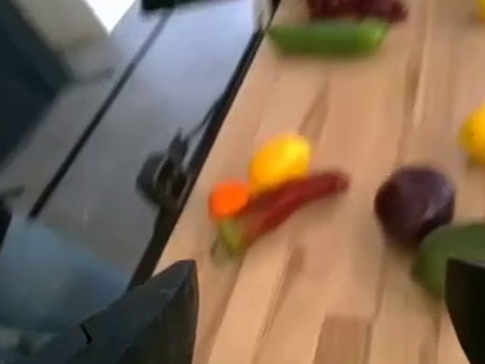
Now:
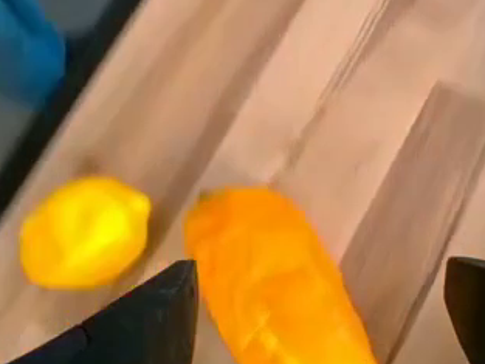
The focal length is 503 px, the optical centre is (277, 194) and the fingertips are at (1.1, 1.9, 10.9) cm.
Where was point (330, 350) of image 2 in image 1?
out of view
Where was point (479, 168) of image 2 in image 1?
[365, 363]
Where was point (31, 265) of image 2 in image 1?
out of view
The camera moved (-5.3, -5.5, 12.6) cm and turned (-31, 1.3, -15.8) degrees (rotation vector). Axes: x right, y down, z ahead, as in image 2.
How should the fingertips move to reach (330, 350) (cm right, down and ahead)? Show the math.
Same point in image 1: out of view, so can't triangulate
Depth ≈ 19.5 cm
Right of the camera = (x - centre x) * depth / focal length = (330 - 277) * 19.5 / 503 = 2.1 cm
Down from the camera = (y - centre y) * depth / focal length = (350 - 194) * 19.5 / 503 = 6.0 cm
Offset = (right, down, depth) - fingertips = (2.1, 6.0, 19.5) - (1.1, 1.9, 10.9) = (1.0, 4.1, 8.6) cm
Between the fingers? no
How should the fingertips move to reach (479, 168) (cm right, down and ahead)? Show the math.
Same point in image 1: (365, 363)
Lens distortion: small
Corrected for the turn = (365, 363) rotated by (31, -1.3, 15.8) degrees = (340, 102)
Parallax in x = 340 - 479 = -139 px
Pixels from centre = 340 - 277 = 63 px
Depth = (focal length * move right - pixels from centre * move ahead) / parallax = (503 * (-5.3) - 63 * 12.6) / (-139) = (-2665.9 - 793.8) / (-139) = -3459.7 / (-139) = 24.9 cm
Right of the camera = (x - centre x) * depth / focal length = (479 - 277) * 24.9 / 503 = 10.0 cm
Down from the camera = (y - centre y) * depth / focal length = (168 - 194) * 24.9 / 503 = -1.3 cm
Offset = (right, down, depth) - fingertips = (10.0, -1.3, 24.9) - (1.1, 1.9, 10.9) = (8.9, -3.2, 14.0) cm
Between the fingers? no
